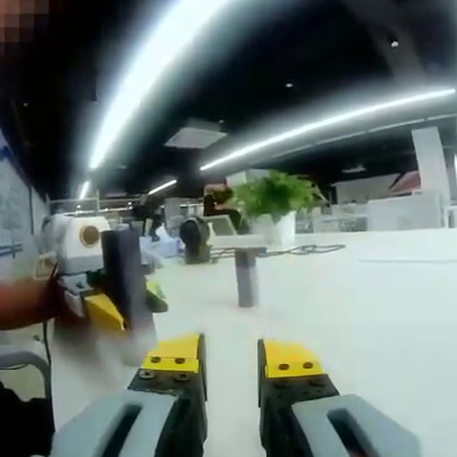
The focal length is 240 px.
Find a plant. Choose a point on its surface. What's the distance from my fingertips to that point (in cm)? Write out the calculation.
Where the fingertips would meet: at (260, 318), depth ~ 12.8 cm
Plant: at (279, 194), depth ~ 96.6 cm
Forward = object depth - fingertip depth = 96.6 - 12.8 = 83.8 cm
Right of the fingertips ~ 14.6 cm
Down from the fingertips ~ -16.2 cm
Straight-line distance = sqrt(forward**2 + right**2 + down**2) = sqrt(83.8**2 + 14.6**2 + (-16.2)**2) = 86.6 cm
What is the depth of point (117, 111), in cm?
285.8
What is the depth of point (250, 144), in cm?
460.1
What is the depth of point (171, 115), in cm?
337.1
